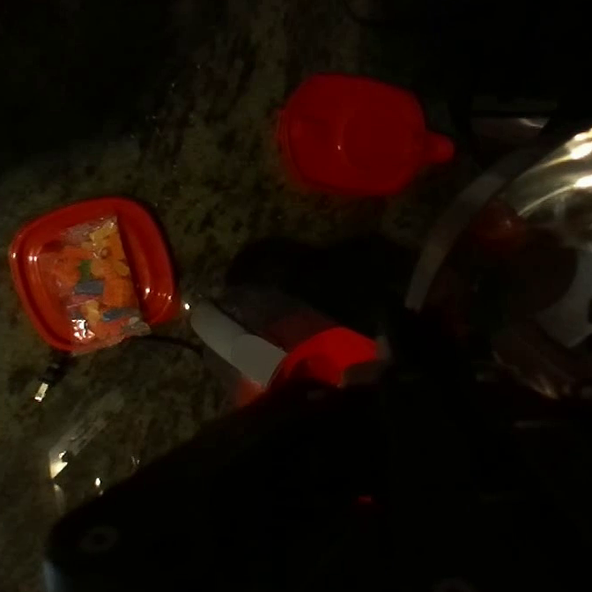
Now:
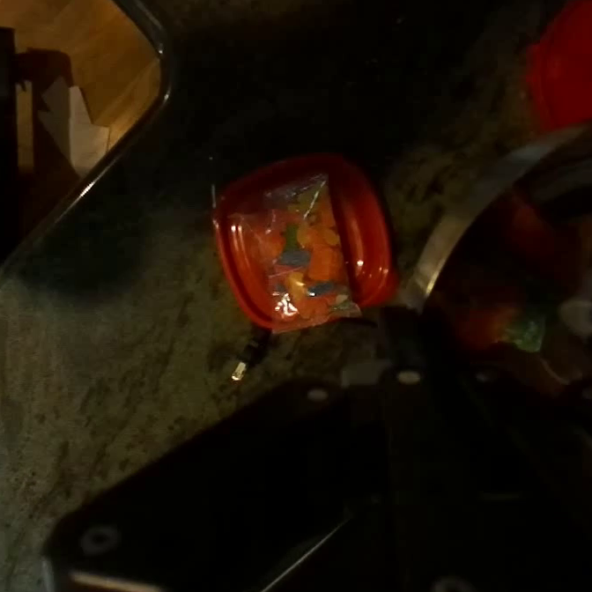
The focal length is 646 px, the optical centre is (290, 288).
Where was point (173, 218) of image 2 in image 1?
out of view
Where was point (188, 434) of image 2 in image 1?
out of view
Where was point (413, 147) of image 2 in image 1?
[189, 189]
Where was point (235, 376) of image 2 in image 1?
[38, 396]
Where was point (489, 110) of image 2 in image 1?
[248, 159]
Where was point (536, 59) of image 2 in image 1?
[283, 120]
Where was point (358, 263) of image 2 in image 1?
[146, 290]
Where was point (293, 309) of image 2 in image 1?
[91, 333]
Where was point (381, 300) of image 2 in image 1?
[168, 318]
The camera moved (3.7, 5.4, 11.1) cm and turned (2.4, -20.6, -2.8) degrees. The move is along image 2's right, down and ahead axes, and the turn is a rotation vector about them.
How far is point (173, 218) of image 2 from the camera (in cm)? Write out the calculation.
Match in image 1: out of view, so can't triangulate
Depth ≈ 60.6 cm
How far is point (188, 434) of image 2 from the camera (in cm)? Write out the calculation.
Match in image 1: out of view, so can't triangulate
Depth ≈ 64.9 cm
